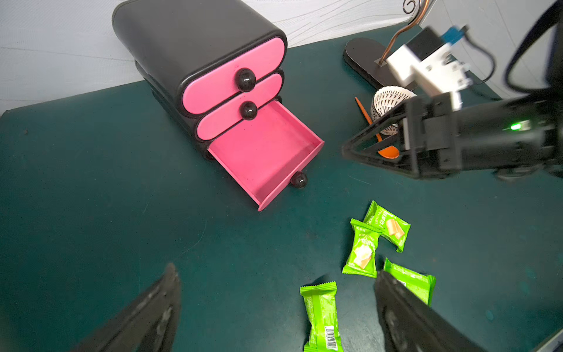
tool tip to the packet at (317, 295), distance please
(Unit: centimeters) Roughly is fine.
I'd put it at 23 cm.
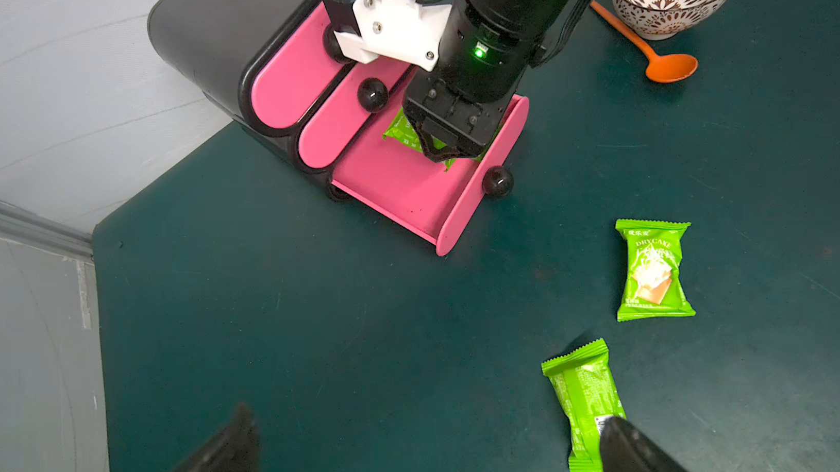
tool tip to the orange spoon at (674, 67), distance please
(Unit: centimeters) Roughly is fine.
I'd put it at 41 cm.
